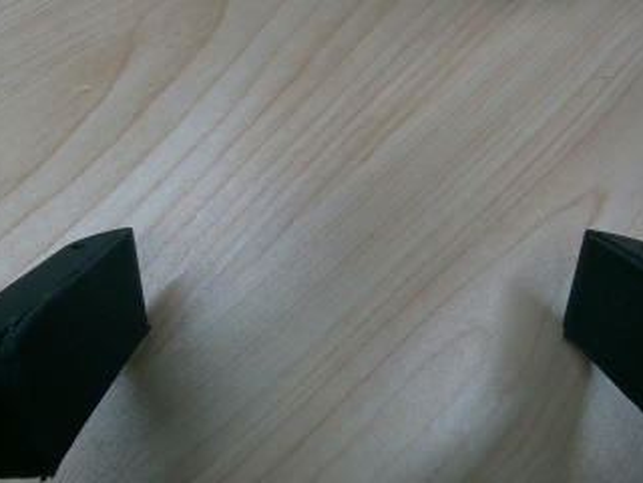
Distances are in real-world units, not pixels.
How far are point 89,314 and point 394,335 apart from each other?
0.061 meters

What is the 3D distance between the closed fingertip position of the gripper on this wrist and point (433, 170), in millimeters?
29

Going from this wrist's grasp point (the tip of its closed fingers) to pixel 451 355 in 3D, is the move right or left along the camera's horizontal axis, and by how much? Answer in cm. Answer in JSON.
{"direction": "right", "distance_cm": 1.9}

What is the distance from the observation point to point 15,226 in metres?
0.106

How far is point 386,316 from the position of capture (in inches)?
3.87

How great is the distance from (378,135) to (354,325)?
0.171 ft

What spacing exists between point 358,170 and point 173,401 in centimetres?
7.0

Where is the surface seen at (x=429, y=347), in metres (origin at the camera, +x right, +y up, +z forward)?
(0.023, -0.023, 0.096)

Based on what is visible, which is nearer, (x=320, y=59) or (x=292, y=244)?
(x=292, y=244)

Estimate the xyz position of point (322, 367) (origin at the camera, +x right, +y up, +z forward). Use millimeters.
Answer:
(0, -27, 94)

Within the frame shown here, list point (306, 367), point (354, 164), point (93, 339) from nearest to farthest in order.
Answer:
1. point (93, 339)
2. point (306, 367)
3. point (354, 164)

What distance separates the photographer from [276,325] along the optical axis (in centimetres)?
9.7

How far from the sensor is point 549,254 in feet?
0.343

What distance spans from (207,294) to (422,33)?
10.1 centimetres

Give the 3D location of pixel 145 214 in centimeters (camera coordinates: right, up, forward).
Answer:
(-4.4, 0.7, 10.8)

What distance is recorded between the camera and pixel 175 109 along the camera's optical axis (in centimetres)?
12.1

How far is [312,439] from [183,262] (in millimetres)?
49

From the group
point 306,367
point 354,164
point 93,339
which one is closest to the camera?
point 93,339

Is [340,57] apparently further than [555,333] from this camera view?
Yes

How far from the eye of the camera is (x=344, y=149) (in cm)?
11.6

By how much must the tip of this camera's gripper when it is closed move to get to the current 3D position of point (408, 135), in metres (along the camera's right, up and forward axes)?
(0.015, 0.031, 0.007)

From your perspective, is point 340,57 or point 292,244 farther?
point 340,57

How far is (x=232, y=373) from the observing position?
0.305ft

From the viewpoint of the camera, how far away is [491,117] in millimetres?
121

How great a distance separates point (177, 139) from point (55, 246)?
0.040 metres

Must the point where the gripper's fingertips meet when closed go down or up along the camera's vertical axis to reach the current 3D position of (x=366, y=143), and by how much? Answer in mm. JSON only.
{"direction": "up", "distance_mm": 28}

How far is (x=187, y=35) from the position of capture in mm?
132
